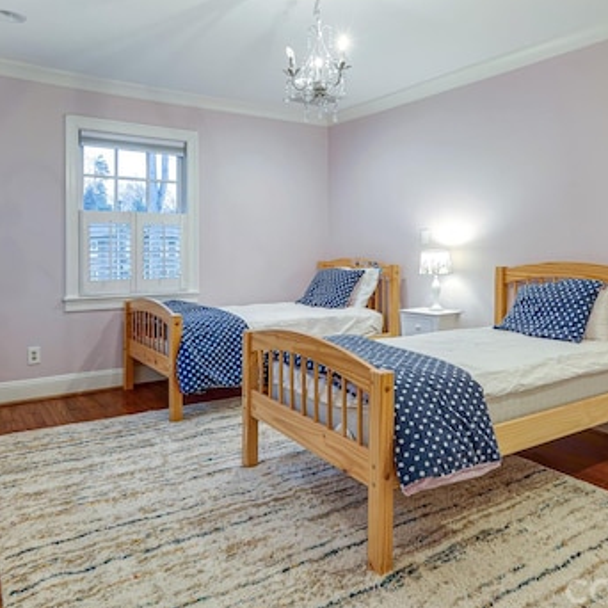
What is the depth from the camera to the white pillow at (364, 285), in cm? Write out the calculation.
Edge pixels: (375, 267), (356, 308)
True size parallel to the image plane ≈ 38.5 cm
Size in the image = √((375 - 356)² + (308 - 267)²) = 45 px
Focal length ≈ 550 px
Depth = focal length · true size / size in the image = 550 · 38.5 / 45 = 470.6 cm
